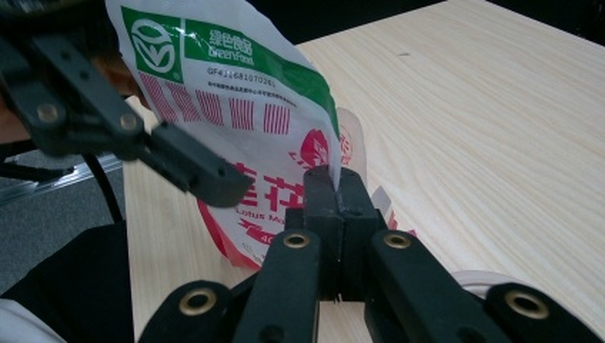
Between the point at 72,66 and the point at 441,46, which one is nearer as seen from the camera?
the point at 72,66

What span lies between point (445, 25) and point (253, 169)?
1.588 feet

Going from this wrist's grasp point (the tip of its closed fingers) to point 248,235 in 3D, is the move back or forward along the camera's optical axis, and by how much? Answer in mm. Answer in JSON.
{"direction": "forward", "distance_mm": 51}

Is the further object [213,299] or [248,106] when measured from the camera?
[248,106]

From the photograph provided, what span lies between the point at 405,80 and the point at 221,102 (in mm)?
338

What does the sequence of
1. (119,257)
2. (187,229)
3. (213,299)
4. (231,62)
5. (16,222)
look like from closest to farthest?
1. (213,299)
2. (231,62)
3. (187,229)
4. (119,257)
5. (16,222)

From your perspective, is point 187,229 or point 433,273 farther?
point 187,229

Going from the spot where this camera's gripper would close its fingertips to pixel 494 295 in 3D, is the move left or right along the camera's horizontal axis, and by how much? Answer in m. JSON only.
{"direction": "right", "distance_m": 0.026}

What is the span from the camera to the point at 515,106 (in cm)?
33.5

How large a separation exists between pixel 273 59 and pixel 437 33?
460 millimetres

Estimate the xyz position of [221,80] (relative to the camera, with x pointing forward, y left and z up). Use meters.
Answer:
(0.111, 0.029, 0.032)

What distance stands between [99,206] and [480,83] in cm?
128.5

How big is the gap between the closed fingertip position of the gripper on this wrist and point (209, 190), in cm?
4.4

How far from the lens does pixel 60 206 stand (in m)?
1.179

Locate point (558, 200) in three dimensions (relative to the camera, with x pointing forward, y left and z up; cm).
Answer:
(25.4, -21.2, -2.5)

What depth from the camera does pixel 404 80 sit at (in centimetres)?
38.5

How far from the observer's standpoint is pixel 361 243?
7.8cm

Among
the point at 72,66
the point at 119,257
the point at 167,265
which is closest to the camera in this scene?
the point at 72,66

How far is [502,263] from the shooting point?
22.4 centimetres

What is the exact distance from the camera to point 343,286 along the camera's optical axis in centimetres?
8.0

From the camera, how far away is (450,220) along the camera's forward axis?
251 mm

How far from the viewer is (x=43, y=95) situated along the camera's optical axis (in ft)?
0.347

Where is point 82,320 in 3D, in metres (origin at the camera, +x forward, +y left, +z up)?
(0.300, 0.214, -0.146)

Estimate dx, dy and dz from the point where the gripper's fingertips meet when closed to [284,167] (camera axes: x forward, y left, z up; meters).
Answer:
(0.000, 0.015, 0.008)

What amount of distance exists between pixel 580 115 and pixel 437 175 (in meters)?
0.178

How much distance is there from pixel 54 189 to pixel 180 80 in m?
1.473

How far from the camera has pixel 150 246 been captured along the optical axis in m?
0.260
